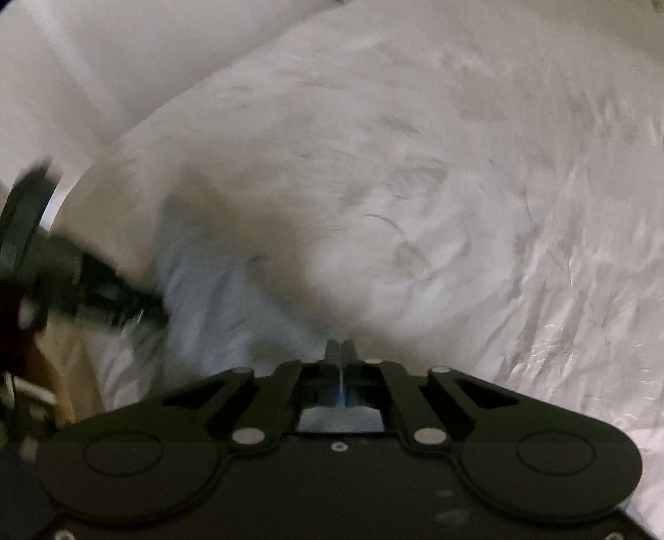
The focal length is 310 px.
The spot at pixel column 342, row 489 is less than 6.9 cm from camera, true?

yes

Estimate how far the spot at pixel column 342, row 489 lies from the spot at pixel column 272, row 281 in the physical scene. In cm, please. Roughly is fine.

22

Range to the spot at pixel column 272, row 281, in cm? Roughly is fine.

25

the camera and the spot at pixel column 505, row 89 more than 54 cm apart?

no

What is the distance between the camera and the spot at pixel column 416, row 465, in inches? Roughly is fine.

2

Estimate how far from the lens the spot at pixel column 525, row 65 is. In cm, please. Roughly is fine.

32

